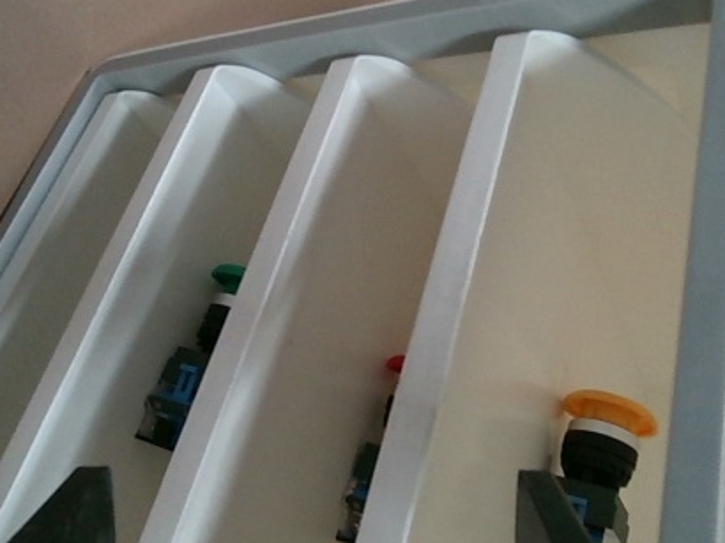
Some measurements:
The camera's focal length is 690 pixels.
Q: Scanning the photo from its left edge to its right, does the centre come before or after the button at (603, 439)?
A: before
Q: Sliding the button at (603, 439) straight sideways out of the frame, which way is the longer trip, left or right?
A: left
